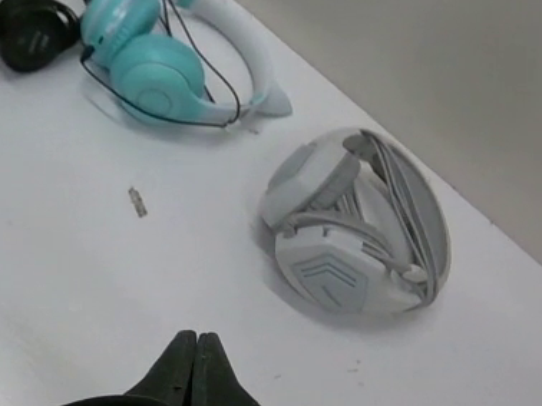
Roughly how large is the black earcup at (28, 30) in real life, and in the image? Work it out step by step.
Real span: about 6.6 cm
Edges: (1, 3), (55, 58)
Span in pixels = sqrt((55 - 1)^2 + (58 - 3)^2) = 77 px
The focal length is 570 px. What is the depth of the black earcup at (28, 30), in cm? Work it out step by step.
Distance = focal length * real span / span in pixels = 570 * 6.6 / 77 = 48.9 cm
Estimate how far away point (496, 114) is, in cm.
59.9
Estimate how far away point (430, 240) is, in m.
0.580
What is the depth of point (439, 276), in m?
0.549
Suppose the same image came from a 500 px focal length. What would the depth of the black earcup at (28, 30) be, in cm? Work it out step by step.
Distance = focal length * real span / span in pixels = 500 * 6.6 / 77 = 42.9 cm
